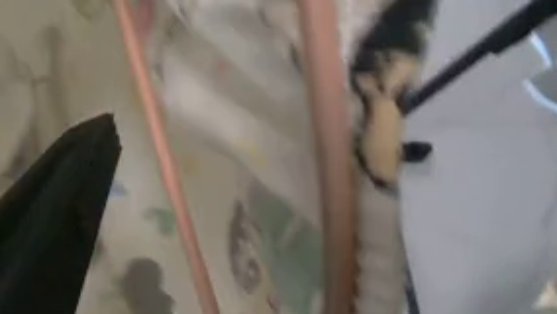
(1) depth from camera for the point at <505, 307>
(Unit: m) Roughly is fine. Leave out the unit.
Solution: 1.3
(2) The point at <479, 124> from the point at <538, 283>, distance in m? Roughly is fine. Leave out the unit.
Solution: 0.4
(3) Report the depth value at the point at <514, 71>. (Unit: m) Roughly is fine. Leave out the unit.
Solution: 1.5
(4) What's the z-distance of the point at <479, 124> from the camera in m? Roughly is fine. Leave out the unit.
Solution: 1.4
(5) I need the actual distance from the point at <514, 71> to the point at <487, 169>, not the on-screen one. (Unit: m) Roughly is fine. Leave out the unit.
Solution: 0.3
